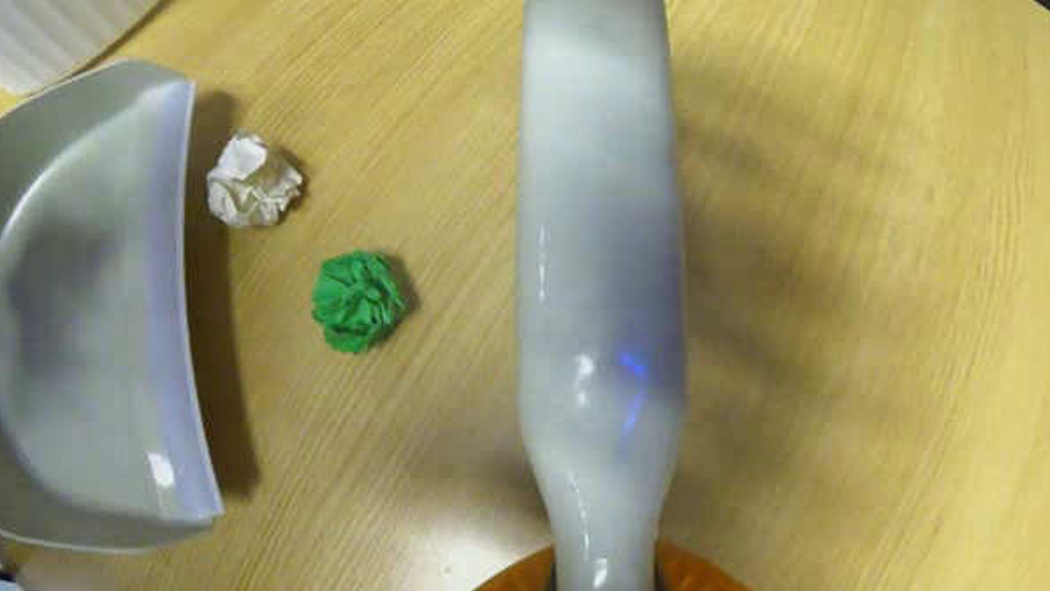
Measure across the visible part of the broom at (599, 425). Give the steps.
Physical size ≈ 3.0 cm
Opposite edges: (521, 425), (681, 425)
Apparent size = 681 - 521 = 160 px
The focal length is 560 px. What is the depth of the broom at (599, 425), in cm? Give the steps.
Depth = focal length · physical size / apparent size = 560 · 3.0 / 160 = 10.5 cm
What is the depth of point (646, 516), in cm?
10.1
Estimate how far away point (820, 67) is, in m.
0.213
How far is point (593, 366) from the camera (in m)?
0.097
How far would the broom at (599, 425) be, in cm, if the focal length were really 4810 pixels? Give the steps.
Depth = focal length · physical size / apparent size = 4810 · 3.0 / 160 = 90.2 cm
